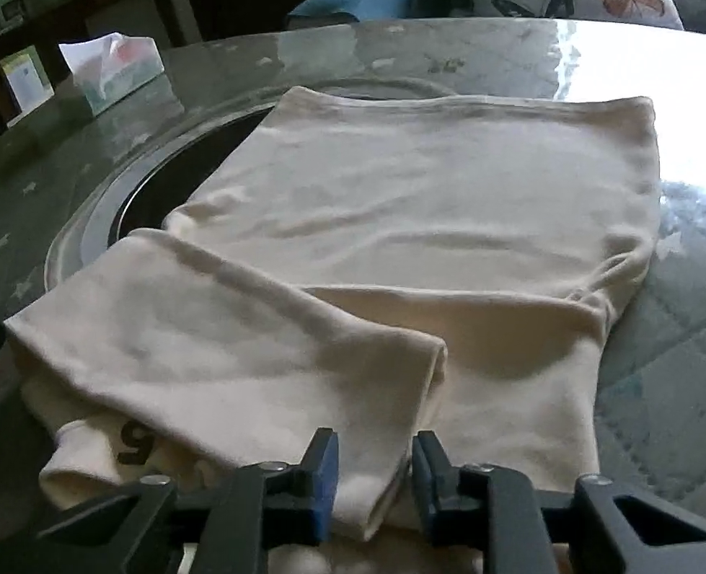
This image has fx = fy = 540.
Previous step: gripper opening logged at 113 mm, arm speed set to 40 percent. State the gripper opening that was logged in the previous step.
113 mm
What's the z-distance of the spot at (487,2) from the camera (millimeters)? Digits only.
1304
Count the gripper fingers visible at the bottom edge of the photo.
Two
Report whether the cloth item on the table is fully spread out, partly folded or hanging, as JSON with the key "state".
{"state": "partly folded"}
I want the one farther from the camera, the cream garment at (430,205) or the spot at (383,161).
spot at (383,161)
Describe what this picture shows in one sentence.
A partly folded cream garment lies on a grey table in front of a black two-fingered gripper, with a tissue box near the far edge.
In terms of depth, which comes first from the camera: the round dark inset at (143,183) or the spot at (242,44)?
round dark inset at (143,183)
